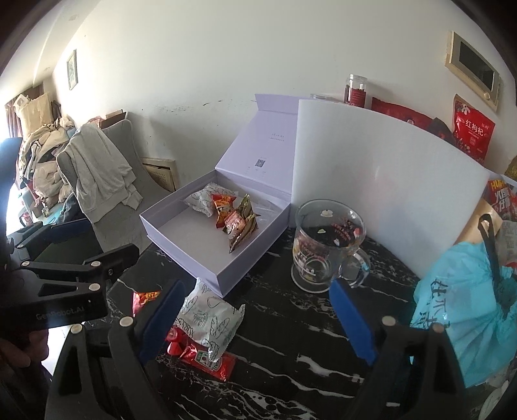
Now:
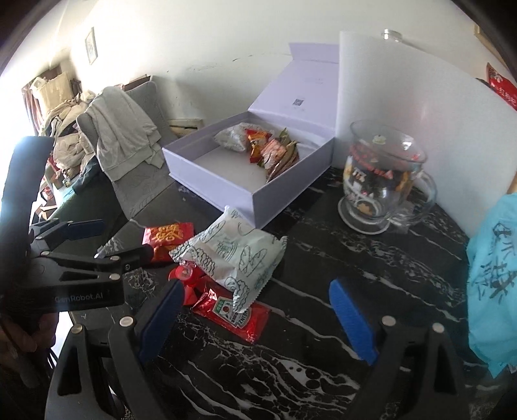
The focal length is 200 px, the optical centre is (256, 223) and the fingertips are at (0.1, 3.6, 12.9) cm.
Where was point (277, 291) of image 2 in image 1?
[240, 344]
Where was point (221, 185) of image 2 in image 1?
[192, 262]
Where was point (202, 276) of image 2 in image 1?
[184, 334]
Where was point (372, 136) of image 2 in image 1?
[320, 212]
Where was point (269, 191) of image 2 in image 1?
[231, 268]
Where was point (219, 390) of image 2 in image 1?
[205, 413]
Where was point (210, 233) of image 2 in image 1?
[187, 306]
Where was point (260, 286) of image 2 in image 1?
[227, 342]
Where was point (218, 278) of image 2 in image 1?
[196, 339]
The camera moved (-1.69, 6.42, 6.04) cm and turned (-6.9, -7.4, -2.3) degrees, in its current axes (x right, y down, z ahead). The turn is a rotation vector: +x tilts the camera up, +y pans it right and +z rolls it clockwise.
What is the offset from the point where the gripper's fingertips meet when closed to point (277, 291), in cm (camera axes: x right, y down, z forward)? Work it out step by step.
Match in image 1: (240, 344)
Lens distortion: too large to triangulate
Depth: about 19.0 cm
Right of the camera: about 2.1 cm
Down from the camera: about 6.8 cm
From the fingertips = (right, down, depth) - fingertips = (2.1, 6.8, 19.0) - (0.1, 3.6, 12.9) = (2.0, 3.2, 6.1) cm
If I closed now, would that point be between the fingertips? no
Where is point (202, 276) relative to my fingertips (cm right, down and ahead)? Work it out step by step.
Match in image 1: (184, 334)
Lens distortion: too large to triangulate
Depth: about 18.8 cm
Right of the camera: about -5.4 cm
Down from the camera: about 5.2 cm
From the fingertips = (right, down, depth) - fingertips = (-5.4, 5.2, 18.8) - (0.1, 3.6, 12.9) = (-5.5, 1.6, 5.9) cm
If I closed now, would that point be between the fingertips? no
